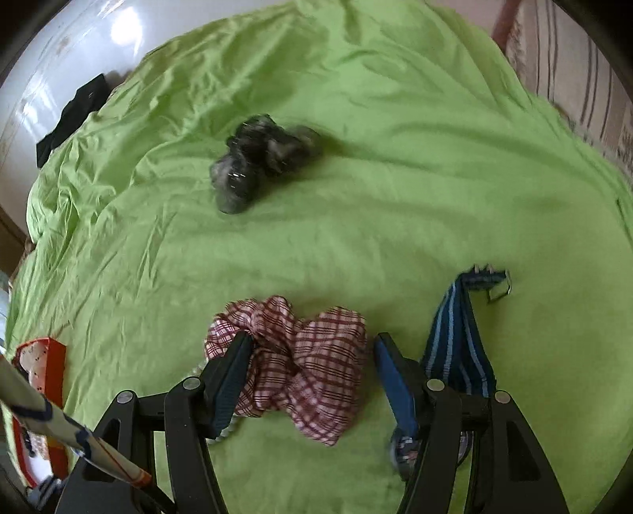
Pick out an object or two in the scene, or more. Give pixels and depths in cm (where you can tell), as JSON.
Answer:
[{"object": "red plaid scrunchie", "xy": [301, 368], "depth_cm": 10.4}, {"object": "black cloth", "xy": [73, 119]}, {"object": "blue striped strap", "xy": [459, 336], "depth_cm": 9.5}]

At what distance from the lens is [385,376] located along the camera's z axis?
0.306 feet

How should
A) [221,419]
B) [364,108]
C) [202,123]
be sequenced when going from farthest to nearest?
[202,123], [364,108], [221,419]

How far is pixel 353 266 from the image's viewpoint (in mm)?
145

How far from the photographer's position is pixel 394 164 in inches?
6.92

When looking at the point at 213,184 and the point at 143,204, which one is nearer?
the point at 213,184

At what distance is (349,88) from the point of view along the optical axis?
18.7 cm

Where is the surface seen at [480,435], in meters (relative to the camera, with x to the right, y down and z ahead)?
(0.056, 0.054, 0.052)

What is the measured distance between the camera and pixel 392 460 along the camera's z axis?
85mm

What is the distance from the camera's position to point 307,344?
0.106m

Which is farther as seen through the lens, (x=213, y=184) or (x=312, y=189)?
(x=213, y=184)

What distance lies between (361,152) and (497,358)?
18.7cm

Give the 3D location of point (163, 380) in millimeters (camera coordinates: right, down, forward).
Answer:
(-104, 75, 135)

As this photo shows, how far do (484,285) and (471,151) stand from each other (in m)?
0.118

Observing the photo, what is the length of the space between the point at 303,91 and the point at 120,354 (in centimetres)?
32.9

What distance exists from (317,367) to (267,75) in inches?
11.94

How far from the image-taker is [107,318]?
173 millimetres

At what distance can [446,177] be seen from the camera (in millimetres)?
154
